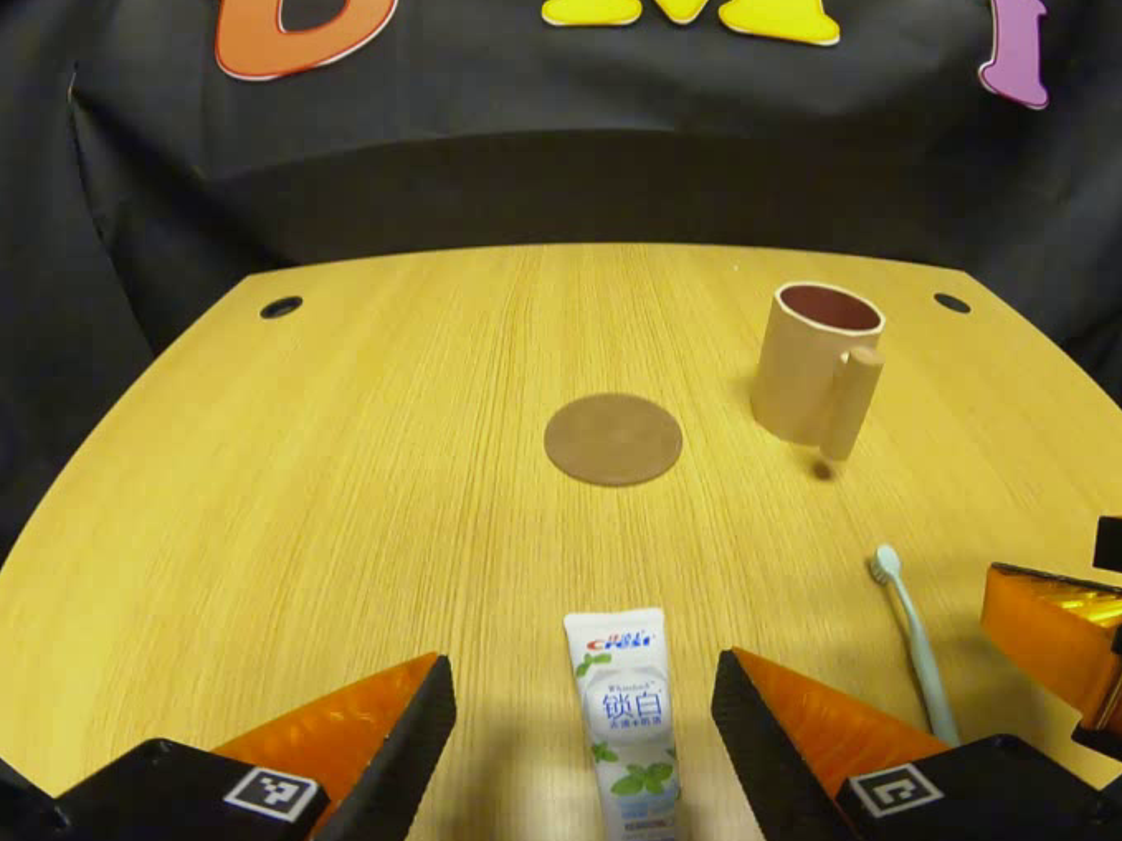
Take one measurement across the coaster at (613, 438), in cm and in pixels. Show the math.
Real size ≈ 8.4 cm
Opposite edges: (544, 439), (683, 439)
Apparent size = 683 - 544 = 139 px
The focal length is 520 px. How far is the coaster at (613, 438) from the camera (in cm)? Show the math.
Distance = focal length × real size / apparent size = 520 × 8.4 / 139 = 31.4 cm
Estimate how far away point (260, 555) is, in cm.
23.5
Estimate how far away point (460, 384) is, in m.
0.359
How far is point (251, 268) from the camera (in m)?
0.570
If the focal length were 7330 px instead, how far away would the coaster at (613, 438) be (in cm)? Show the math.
Distance = focal length × real size / apparent size = 7330 × 8.4 / 139 = 443.0 cm
